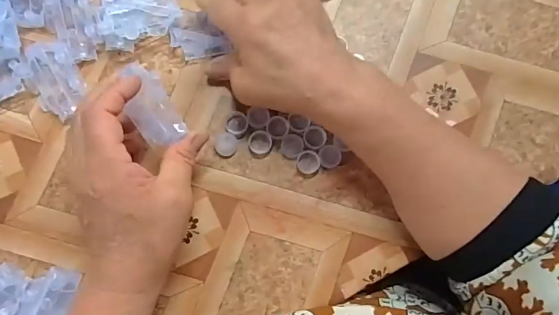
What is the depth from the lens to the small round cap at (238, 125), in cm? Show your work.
Edge pixels: (244, 113), (231, 134)
True span parallel to the image plane ≈ 2.1 cm
Apparent span = √((244 - 231)² + (134 - 113)²) = 25 px
Focal length ≈ 390 px
Depth = focal length · true span / apparent span = 390 · 2.1 / 25 = 32.8 cm
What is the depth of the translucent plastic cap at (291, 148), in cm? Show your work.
Edge pixels: (291, 133), (291, 159)
True span parallel to the image plane ≈ 2.3 cm
Apparent span = 159 - 133 = 26 px
Depth = focal length · true span / apparent span = 390 · 2.3 / 26 = 34.5 cm
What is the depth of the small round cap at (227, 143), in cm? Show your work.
Edge pixels: (226, 132), (226, 158)
True span parallel to the image plane ≈ 2.3 cm
Apparent span = 158 - 132 = 26 px
Depth = focal length · true span / apparent span = 390 · 2.3 / 26 = 34.5 cm
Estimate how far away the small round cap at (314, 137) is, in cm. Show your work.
Edge pixels: (314, 125), (314, 150)
True span parallel to the image plane ≈ 2.2 cm
Apparent span = 150 - 125 = 25 px
Depth = focal length · true span / apparent span = 390 · 2.2 / 25 = 34.3 cm
